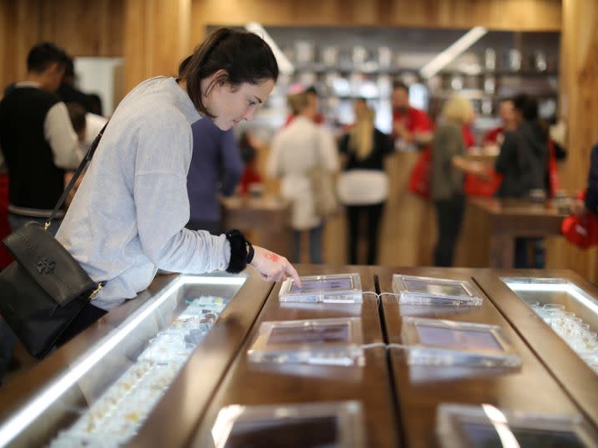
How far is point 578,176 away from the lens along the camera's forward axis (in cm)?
626

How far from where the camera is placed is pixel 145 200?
1.89 meters

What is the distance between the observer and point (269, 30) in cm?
983

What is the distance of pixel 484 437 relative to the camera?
125 cm

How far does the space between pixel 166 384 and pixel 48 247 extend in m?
0.69

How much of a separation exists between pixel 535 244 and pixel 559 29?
2.67 meters

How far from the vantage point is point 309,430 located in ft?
4.20

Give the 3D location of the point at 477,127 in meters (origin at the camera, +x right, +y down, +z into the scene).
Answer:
(2.30, -1.25, 9.64)

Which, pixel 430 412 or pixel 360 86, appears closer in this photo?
pixel 430 412

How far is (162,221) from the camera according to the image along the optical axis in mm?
1891

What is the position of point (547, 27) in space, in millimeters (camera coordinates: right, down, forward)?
(2572, -2040, 7723)

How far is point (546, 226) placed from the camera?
5387 millimetres

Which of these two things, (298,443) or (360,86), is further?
(360,86)

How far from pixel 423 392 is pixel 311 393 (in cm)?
22

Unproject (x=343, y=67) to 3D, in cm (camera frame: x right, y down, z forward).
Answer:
(58, -205, 977)

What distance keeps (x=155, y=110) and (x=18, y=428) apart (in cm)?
92

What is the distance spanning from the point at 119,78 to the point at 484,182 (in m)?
3.78

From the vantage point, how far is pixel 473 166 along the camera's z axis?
21.8ft

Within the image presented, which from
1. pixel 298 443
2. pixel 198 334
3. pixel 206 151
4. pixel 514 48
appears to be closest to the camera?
pixel 298 443

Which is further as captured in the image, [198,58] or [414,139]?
[414,139]

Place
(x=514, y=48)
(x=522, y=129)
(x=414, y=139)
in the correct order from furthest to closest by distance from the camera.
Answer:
(x=514, y=48) > (x=414, y=139) > (x=522, y=129)

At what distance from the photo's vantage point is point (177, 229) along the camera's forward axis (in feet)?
6.30

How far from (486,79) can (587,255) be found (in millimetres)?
3957
